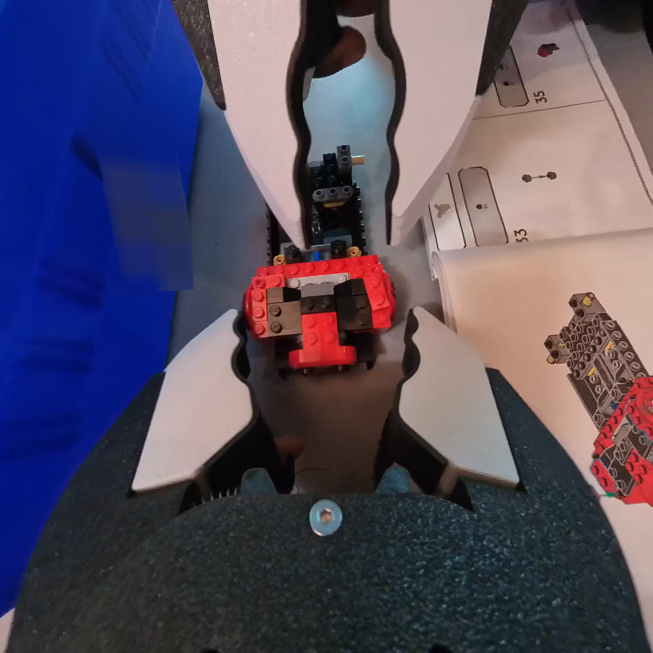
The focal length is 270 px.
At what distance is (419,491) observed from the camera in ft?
0.321

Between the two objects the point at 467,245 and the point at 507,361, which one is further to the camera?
the point at 467,245

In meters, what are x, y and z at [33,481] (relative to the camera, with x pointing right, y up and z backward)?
(-0.083, -0.044, -0.078)

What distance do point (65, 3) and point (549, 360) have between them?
217 mm

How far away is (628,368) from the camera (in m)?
0.119

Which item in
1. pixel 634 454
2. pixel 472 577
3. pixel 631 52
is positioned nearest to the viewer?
pixel 472 577

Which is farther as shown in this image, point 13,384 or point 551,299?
point 551,299

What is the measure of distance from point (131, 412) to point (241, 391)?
0.096 ft

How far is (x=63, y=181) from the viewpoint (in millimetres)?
86

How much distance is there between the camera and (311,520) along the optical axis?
0.050 meters

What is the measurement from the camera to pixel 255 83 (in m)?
0.083

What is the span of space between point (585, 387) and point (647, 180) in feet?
0.424

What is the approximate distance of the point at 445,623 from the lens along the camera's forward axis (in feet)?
0.126

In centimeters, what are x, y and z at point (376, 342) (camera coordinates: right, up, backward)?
(2.6, -0.8, -14.5)

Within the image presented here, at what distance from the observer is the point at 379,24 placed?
0.078 m

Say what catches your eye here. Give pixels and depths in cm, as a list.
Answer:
- partly built lego car (327, 268): 13.9 cm
- long black chassis (334, 212): 16.3 cm
- tall blue bin wall (70, 247): 8.8 cm
- open instruction booklet (512, 318): 12.6 cm

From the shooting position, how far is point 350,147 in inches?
6.94

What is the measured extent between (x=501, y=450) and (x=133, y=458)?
0.086m
